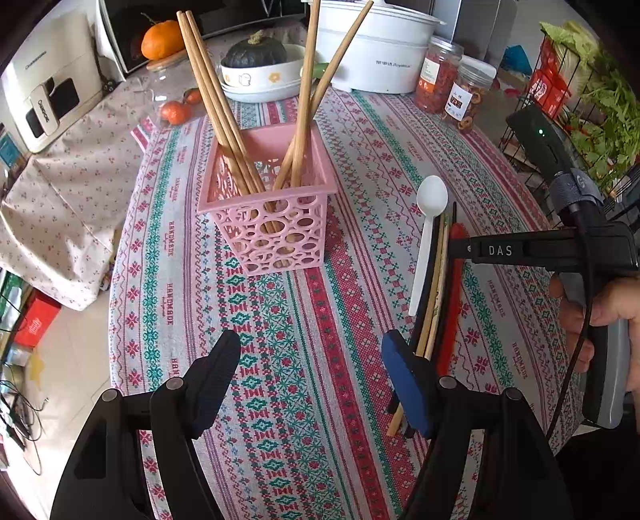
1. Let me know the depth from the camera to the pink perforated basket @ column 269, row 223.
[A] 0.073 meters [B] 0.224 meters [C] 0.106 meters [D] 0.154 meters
D
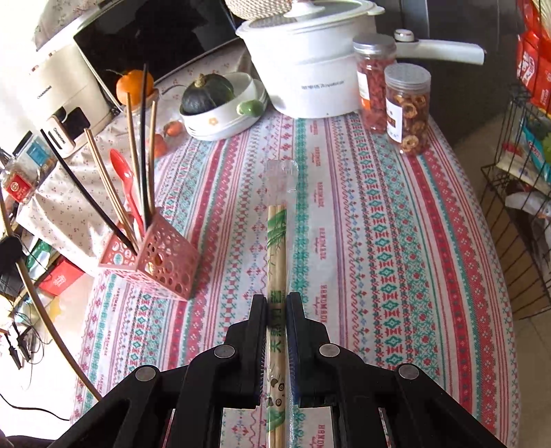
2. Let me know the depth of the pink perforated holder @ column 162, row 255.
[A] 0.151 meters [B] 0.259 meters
B
